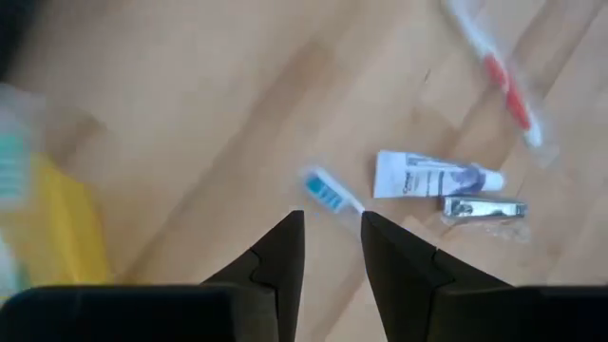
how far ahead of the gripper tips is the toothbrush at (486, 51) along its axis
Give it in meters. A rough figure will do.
Roughly 0.17 m ahead of the tips.
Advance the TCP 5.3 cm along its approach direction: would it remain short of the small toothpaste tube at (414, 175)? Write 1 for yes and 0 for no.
1
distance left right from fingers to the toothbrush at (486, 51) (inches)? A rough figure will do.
From here, 5 in to the right.
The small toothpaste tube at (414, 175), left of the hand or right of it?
That's right.
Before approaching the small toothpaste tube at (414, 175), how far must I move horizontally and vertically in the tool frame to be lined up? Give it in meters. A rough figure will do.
The gripper should go 0.07 m to the right and 0.02 m down.
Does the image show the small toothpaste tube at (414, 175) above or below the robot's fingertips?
In the image, the small toothpaste tube at (414, 175) is above the robot's fingertips.
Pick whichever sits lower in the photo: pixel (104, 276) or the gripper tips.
Pixel (104, 276) is lower in the photo.
